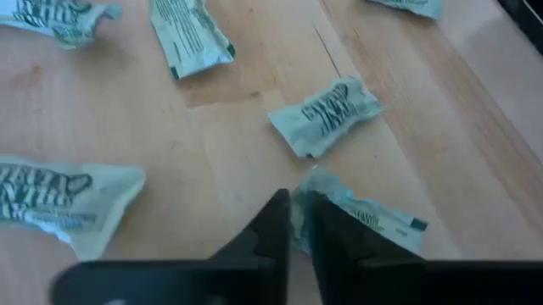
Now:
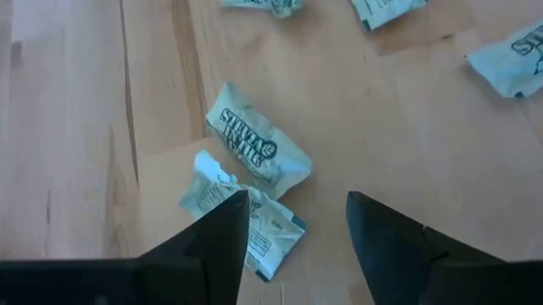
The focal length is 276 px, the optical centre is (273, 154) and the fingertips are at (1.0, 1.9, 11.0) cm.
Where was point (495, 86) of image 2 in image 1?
[291, 146]
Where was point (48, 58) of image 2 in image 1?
out of view
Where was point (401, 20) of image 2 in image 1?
[212, 73]
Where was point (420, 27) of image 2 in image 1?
[231, 82]
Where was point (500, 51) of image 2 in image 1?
[293, 113]
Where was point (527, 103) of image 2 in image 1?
[318, 163]
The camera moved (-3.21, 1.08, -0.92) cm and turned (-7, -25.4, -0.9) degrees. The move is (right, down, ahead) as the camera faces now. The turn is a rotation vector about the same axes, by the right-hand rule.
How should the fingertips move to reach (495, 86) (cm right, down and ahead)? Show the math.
Same point in image 1: (291, 146)
Lens distortion: small
Without the rotation = (291, 146) rotated by (7, 25.4, 0.9) degrees = (429, 109)
Disparity in x = 429 − 495 = -66 px
Pixels from centre = 429 − 273 = 156 px
Depth = (focal length × move right − pixels from centre × move ahead) ÷ disparity = (276 × (-3.21) − 156 × (-0.92)) ÷ (-66) = (-885.96 − (-143.52)) ÷ (-66) = -742.44 ÷ (-66) = 11.2 cm
Right of the camera = (x − centre x) × depth ÷ focal length = (495 − 273) × 11.2 ÷ 276 = 9.0 cm
Down from the camera = (y − centre y) × depth ÷ focal length = (86 − 154) × 11.2 ÷ 276 = -2.8 cm
Offset = (right, down, depth) − fingertips = (9.0, -2.8, 11.2) − (1.0, 1.9, 11.0) = (8.0, -4.7, 0.2) cm
Between the fingers? no
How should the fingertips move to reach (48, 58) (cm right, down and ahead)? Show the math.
Same point in image 1: out of view, so can't triangulate
Estimated depth ≈ 17.5 cm
Right of the camera ≈ -14.5 cm
Down from the camera ≈ -6.2 cm
Offset = (right, down, depth) − fingertips = (-14.5, -6.2, 17.5) − (1.0, 1.9, 11.0) = (-15.5, -8.1, 6.5) cm
Between the fingers? no
